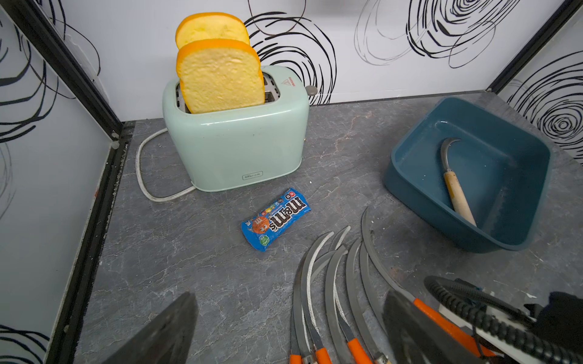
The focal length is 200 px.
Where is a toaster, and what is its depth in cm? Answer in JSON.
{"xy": [240, 147], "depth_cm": 31.7}
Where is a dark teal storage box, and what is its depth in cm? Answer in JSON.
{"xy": [499, 158], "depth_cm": 50.8}
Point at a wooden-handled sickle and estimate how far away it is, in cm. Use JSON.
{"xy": [454, 188], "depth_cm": 42.2}
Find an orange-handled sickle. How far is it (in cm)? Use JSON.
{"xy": [359, 349], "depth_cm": 28.0}
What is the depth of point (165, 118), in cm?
28.3
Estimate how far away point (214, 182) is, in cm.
36.6
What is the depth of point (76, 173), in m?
0.39
